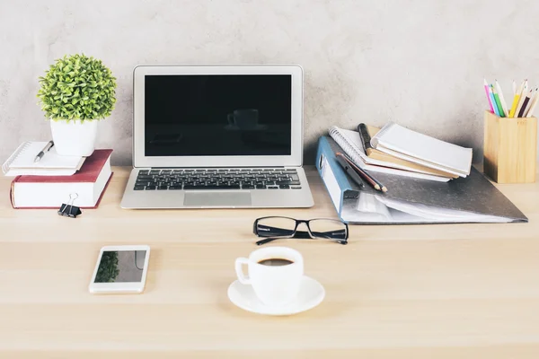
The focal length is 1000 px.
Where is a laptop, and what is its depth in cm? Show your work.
Pixel: (217, 137)
Edge pixels: (133, 141), (302, 134)
Apparent size = sqrt((302 - 133)^2 + (141 - 134)^2) = 169 px
Physical size ≈ 28.8 cm
Depth = focal length * physical size / apparent size = 1000 * 28.8 / 169 = 170.4 cm
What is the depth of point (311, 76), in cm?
177.1
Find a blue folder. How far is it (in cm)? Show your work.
Pixel: (411, 196)
Edge pixels: (323, 181), (525, 215)
Apparent size = sqrt((525 - 323)^2 + (215 - 181)^2) = 205 px
Physical size ≈ 31.3 cm
Depth = focal length * physical size / apparent size = 1000 * 31.3 / 205 = 152.7 cm
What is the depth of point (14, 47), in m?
1.743
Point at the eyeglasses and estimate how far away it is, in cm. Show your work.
Pixel: (292, 232)
Edge pixels: (252, 228), (348, 231)
Apparent size = sqrt((348 - 252)^2 + (231 - 228)^2) = 96 px
Physical size ≈ 14.1 cm
Depth = focal length * physical size / apparent size = 1000 * 14.1 / 96 = 146.9 cm
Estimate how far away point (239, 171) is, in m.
1.699
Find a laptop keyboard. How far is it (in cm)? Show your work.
Pixel: (218, 179)
Edge pixels: (137, 179), (297, 179)
Apparent size = 297 - 137 = 160 px
Physical size ≈ 26.6 cm
Depth = focal length * physical size / apparent size = 1000 * 26.6 / 160 = 166.2 cm
